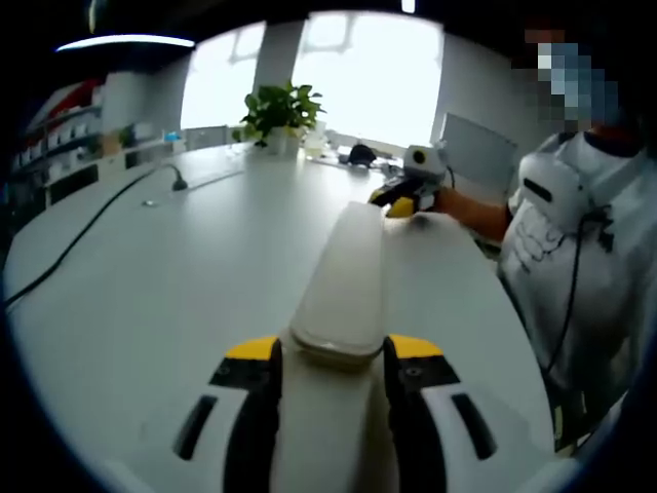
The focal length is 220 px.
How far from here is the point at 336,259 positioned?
0.165 metres

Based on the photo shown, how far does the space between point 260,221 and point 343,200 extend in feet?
0.603

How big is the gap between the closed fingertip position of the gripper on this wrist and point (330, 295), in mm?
20

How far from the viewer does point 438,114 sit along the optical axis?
5.956 ft

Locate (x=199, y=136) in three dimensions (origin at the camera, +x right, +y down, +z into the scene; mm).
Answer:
(-1899, -1525, 2302)

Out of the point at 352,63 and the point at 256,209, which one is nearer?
the point at 256,209

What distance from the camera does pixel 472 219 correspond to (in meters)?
0.398

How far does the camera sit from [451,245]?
1.022 feet

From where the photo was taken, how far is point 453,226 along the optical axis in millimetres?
402

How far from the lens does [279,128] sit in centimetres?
80.9

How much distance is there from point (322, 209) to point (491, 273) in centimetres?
28.8

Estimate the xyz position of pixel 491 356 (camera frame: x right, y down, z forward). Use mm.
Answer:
(134, 96, 129)

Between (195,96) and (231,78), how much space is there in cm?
88.0

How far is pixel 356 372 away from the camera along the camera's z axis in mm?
119

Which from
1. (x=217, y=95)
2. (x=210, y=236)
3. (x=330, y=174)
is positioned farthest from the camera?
(x=217, y=95)

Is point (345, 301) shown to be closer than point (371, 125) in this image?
Yes

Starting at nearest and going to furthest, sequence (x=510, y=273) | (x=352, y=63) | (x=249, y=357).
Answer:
(x=249, y=357), (x=510, y=273), (x=352, y=63)

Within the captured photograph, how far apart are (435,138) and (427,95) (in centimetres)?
51.8

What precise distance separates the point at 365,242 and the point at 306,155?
2.619 ft

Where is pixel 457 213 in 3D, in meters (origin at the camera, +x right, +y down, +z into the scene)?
(0.258, -0.067, 0.399)

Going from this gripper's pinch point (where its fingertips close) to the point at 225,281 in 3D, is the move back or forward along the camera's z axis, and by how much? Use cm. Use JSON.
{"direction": "forward", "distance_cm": 4.5}

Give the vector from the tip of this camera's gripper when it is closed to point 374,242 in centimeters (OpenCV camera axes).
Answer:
(3.9, -5.2, 7.4)

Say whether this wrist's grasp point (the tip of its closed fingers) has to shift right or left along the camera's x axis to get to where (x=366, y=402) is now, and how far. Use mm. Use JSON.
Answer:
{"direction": "right", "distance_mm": 21}

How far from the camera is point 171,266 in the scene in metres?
0.168

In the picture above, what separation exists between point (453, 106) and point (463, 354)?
252.5 cm

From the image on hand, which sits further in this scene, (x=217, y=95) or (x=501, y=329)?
(x=217, y=95)

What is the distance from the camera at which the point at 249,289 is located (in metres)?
0.169
